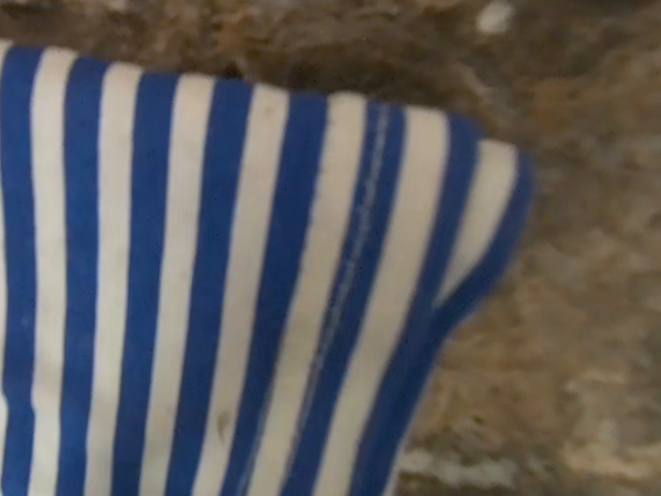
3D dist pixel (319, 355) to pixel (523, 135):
3.9 centimeters
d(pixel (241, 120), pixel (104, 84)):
1.9 centimeters
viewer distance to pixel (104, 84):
8.3 centimeters
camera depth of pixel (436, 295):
9.5 centimeters
